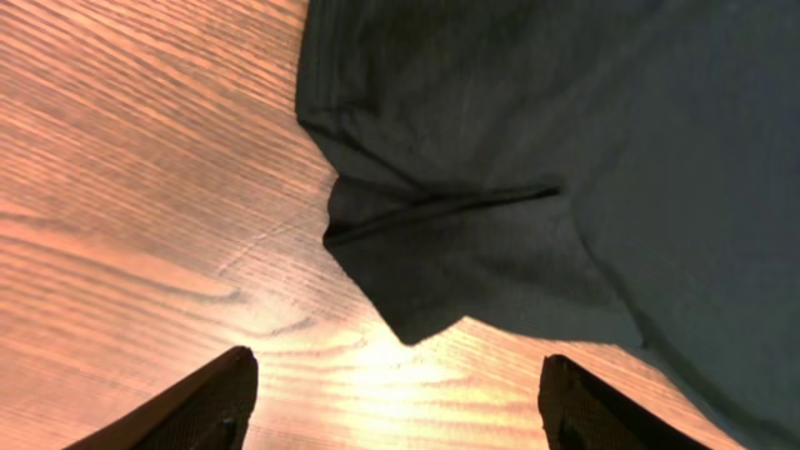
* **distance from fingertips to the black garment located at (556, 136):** 14 centimeters
